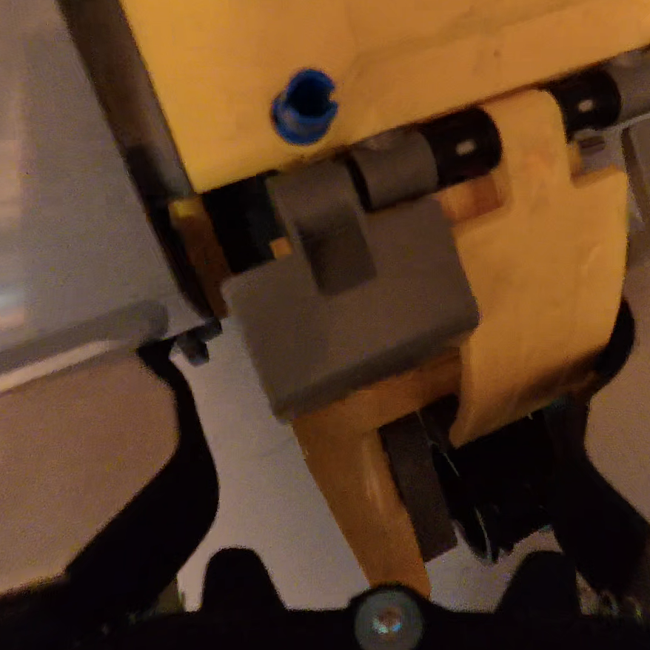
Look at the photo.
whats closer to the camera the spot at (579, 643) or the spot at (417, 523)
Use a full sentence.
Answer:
For the spot at (579, 643) versus the spot at (417, 523), closer to the camera is the spot at (579, 643).
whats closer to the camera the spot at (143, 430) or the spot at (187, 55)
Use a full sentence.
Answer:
For the spot at (143, 430) versus the spot at (187, 55), closer to the camera is the spot at (187, 55).
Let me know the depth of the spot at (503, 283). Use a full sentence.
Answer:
The spot at (503, 283) has a depth from the camera of 6.8 centimetres.
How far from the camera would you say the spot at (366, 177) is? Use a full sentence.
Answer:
From the viewpoint of this photo, the spot at (366, 177) is 6.5 centimetres away.
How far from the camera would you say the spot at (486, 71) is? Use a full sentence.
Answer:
Looking through the camera, the spot at (486, 71) is about 5.9 centimetres away.
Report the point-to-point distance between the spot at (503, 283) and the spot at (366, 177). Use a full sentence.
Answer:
In the real scene, the spot at (503, 283) and the spot at (366, 177) are separated by 2.0 centimetres, point to point.
